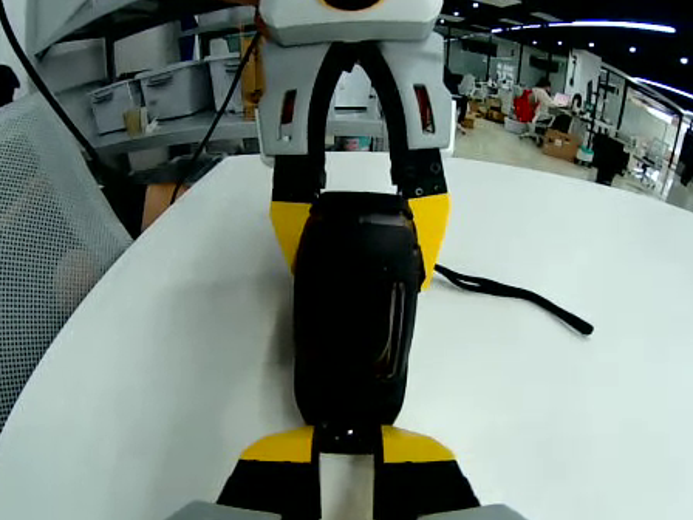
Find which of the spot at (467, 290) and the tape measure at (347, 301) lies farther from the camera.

the spot at (467, 290)

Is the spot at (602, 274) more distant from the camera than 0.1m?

yes

